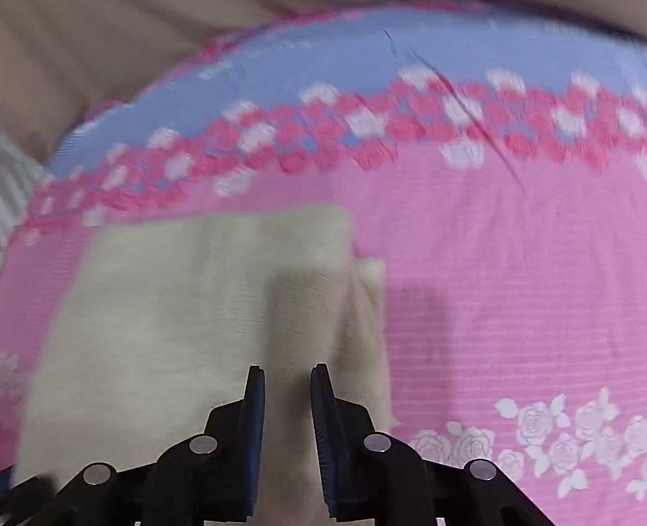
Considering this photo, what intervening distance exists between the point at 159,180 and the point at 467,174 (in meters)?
0.31

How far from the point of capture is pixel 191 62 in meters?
0.51

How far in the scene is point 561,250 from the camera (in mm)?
201

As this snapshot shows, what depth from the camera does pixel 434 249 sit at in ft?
0.75

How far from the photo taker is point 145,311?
0.607 ft

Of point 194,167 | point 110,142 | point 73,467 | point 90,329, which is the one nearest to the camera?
point 73,467

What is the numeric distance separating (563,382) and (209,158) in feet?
1.20

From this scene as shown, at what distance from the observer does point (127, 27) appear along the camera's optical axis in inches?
15.74

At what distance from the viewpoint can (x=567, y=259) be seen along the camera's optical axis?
197 millimetres

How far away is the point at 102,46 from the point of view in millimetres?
417

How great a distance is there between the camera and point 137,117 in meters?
0.47

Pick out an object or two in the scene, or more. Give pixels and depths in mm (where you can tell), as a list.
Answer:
- garment (181, 318): 178 mm
- blue band (394, 66)

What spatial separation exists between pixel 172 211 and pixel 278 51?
30.3 cm

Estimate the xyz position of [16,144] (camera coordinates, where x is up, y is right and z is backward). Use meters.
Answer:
(0.235, -0.541, -0.414)

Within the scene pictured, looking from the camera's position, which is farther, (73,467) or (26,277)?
(26,277)

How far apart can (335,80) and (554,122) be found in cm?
23.8

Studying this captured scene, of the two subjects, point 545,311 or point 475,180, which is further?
point 475,180

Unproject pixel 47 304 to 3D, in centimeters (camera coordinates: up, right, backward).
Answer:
(-4.3, -32.8, -31.5)
